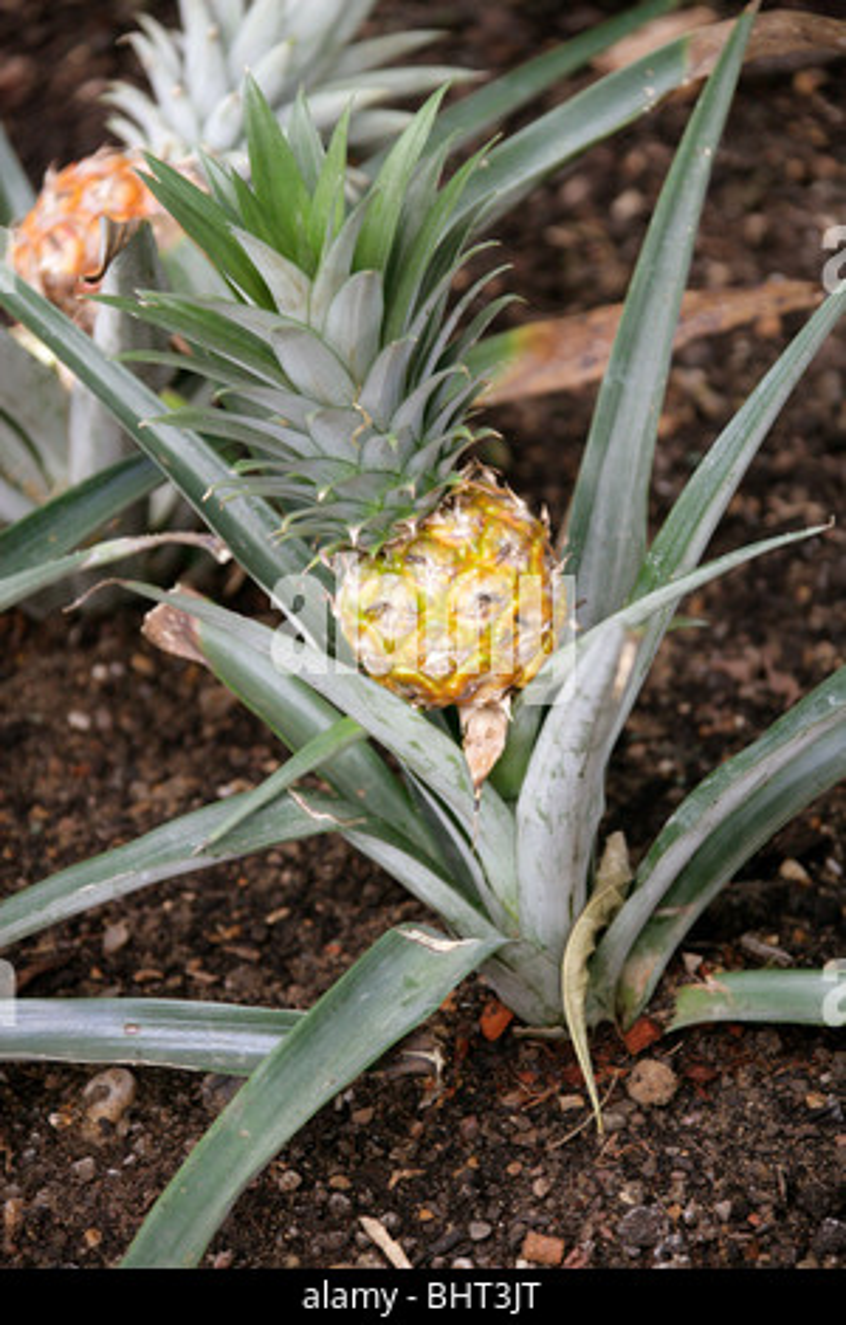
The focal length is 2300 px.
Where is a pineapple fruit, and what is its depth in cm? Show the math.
Location: (370, 407)
Endpoints: (252, 85), (500, 751)
Size in pixels = √((500 − 252)² + (751 − 85)²) = 711 px
True size ≈ 28.1 cm
Distance = focal length × true size ÷ size in pixels = 2300 × 28.1 ÷ 711 = 90.9 cm
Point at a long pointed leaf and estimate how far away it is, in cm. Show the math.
Location: (641, 367)
Endpoints: (585, 627), (748, 18)
Size in pixels = √((748 − 585)² + (627 − 18)²) = 630 px
True size ≈ 26.9 cm
Distance = focal length × true size ÷ size in pixels = 2300 × 26.9 ÷ 630 = 98.2 cm
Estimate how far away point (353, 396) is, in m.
0.902
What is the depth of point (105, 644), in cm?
130.2
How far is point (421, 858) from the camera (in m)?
0.991
